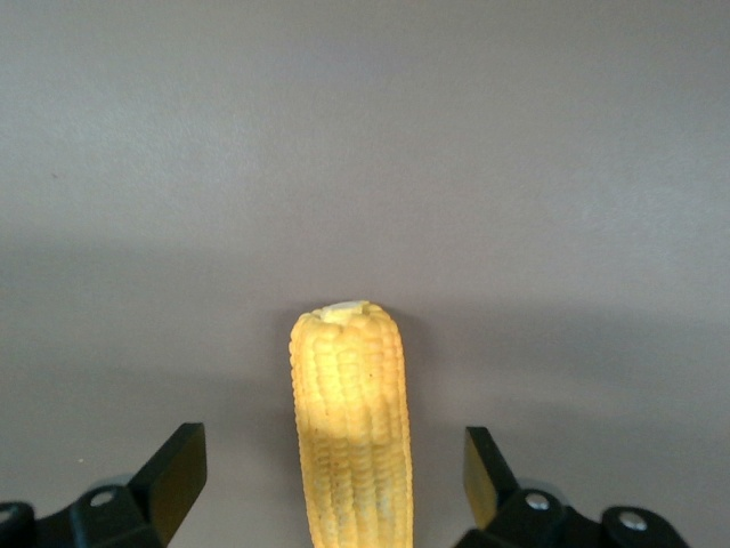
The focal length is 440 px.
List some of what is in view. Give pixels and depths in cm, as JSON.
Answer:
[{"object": "corn", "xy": [351, 411], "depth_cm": 17.8}]

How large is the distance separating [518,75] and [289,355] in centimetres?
17.1

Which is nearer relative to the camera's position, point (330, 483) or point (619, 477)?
point (330, 483)

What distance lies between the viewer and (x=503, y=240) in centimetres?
20.9

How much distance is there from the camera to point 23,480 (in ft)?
0.758

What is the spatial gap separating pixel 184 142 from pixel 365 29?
100 millimetres

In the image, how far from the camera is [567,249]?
208 mm

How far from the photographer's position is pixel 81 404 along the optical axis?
22.5cm

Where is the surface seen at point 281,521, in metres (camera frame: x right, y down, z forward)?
(-0.045, 0.128, 0.229)

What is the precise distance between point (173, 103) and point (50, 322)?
12.6 centimetres

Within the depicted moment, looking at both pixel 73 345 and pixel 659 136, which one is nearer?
pixel 659 136

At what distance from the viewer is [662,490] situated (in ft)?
0.721

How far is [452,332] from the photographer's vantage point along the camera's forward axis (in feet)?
0.705

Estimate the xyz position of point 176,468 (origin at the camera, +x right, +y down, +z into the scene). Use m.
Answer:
(-0.056, 0.056, 0.127)

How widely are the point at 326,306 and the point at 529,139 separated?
121mm

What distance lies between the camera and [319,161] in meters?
0.208

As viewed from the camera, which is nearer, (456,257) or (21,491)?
(456,257)

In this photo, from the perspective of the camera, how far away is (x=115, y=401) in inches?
8.84
